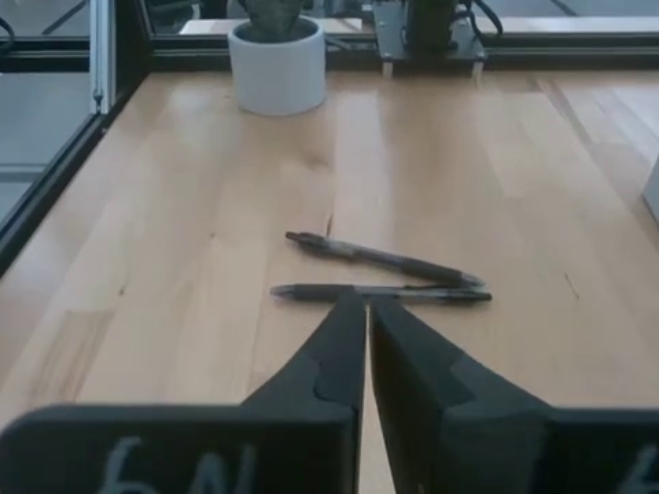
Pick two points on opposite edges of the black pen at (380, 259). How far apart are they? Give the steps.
True size ~ 14.4 cm
Edge pixels: (285, 236), (482, 285)
Apparent size = sqrt((482 - 285)**2 + (285 - 236)**2) = 203 px
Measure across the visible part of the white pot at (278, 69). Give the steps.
True size ~ 9.8 cm
Edge pixels: (232, 71), (325, 64)
Apparent size = sqrt((325 - 232)**2 + (71 - 64)**2) = 93 px
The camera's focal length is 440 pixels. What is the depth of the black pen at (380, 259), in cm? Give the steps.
Distance from the camera = focal length * true size / apparent size = 440 * 14.4 / 203 = 31.2 cm
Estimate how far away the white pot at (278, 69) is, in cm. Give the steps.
Distance from the camera = focal length * true size / apparent size = 440 * 9.8 / 93 = 46.4 cm
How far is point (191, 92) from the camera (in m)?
0.517
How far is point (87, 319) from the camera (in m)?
0.286
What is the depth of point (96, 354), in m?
0.267
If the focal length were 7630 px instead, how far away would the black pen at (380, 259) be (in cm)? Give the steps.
Distance from the camera = focal length * true size / apparent size = 7630 * 14.4 / 203 = 541.2 cm
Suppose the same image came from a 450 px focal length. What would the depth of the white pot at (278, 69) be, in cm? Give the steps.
Distance from the camera = focal length * true size / apparent size = 450 * 9.8 / 93 = 47.4 cm
